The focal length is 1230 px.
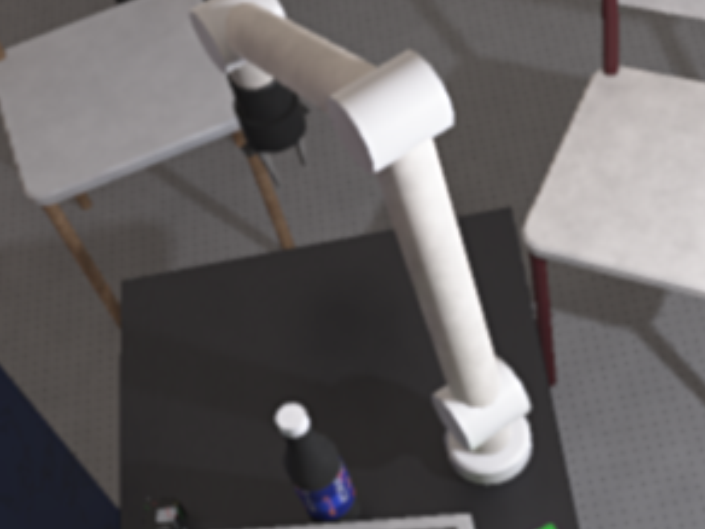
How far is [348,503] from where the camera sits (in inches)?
55.04

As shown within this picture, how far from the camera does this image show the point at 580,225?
2.000 meters

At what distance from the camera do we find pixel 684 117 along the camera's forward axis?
209.5 cm

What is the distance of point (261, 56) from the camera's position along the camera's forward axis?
126.2 centimetres

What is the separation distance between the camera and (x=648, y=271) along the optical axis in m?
1.923

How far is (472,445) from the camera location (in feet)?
4.412

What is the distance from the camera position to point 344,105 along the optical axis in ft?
3.437

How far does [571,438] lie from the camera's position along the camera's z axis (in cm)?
228.4

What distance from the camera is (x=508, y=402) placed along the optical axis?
1343 mm
